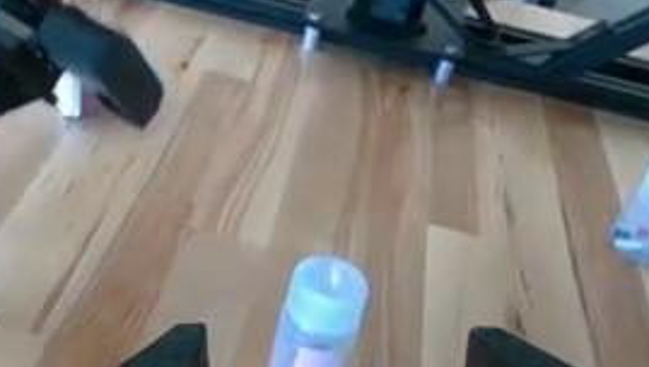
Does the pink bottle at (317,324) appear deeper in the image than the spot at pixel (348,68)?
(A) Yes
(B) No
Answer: B
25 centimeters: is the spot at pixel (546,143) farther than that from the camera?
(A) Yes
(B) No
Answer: A
